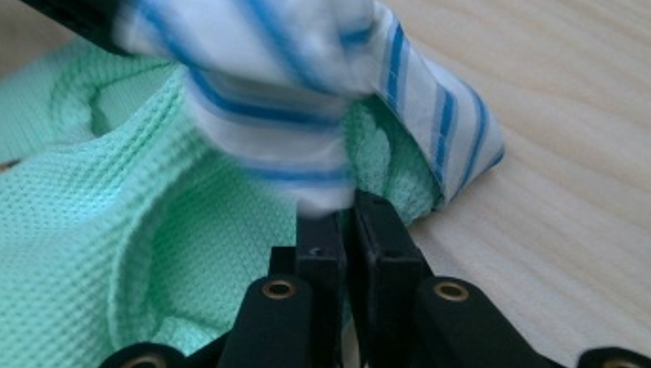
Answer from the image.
Measure the point at (18,169) to the point at (566,230), straight line. Answer in cm. -> ~16.1cm
Measure the point at (427,251) to the point at (29,171), straight line. Answer in cm. -> ~11.8cm
Measure the point at (167,103) to the point at (188,14), straight line. Answer in cm. -> ~3.7cm
